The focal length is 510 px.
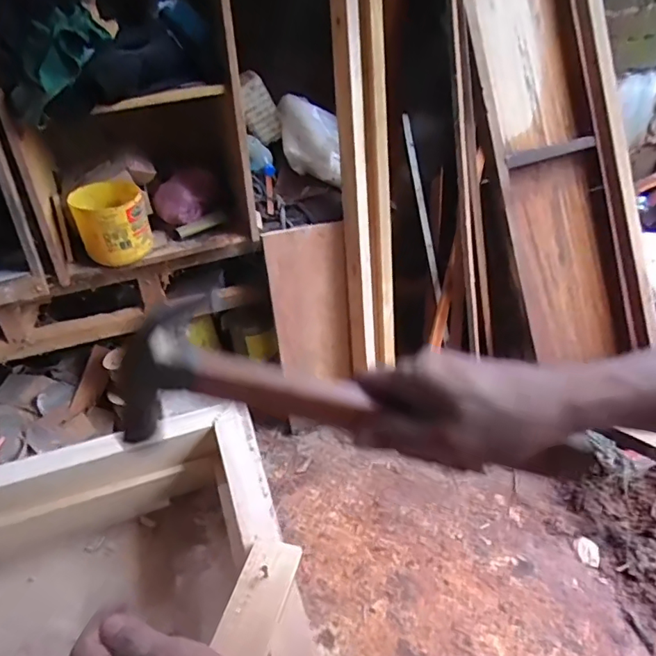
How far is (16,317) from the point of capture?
148.7 centimetres

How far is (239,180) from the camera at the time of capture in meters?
1.392

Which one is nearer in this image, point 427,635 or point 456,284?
point 427,635

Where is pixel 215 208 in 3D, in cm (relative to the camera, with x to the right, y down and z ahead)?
(-33.9, -36.2, 154.0)

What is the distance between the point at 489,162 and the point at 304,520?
4.029 feet

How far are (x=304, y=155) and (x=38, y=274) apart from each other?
800 mm

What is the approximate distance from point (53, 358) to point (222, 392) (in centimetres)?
170.4

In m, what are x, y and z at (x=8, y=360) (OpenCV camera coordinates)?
(-0.933, 0.094, 1.489)

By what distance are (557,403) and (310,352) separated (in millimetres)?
1363

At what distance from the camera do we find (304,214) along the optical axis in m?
1.547

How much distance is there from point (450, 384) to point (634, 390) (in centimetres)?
10.4

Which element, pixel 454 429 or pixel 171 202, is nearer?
pixel 454 429

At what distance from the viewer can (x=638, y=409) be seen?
0.301 meters

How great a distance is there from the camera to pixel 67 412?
5.771 feet

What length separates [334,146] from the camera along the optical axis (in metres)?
1.647

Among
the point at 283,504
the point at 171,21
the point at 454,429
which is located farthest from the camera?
the point at 283,504

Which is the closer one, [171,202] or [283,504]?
[171,202]

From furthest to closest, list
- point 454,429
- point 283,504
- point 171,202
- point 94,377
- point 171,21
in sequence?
point 94,377 → point 283,504 → point 171,202 → point 171,21 → point 454,429

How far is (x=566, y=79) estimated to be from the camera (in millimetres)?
1599

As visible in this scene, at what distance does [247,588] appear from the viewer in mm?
1296

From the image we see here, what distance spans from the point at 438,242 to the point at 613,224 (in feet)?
2.433

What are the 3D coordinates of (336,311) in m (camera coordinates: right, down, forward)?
(0.028, -0.052, 1.618)

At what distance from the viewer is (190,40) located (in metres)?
1.237
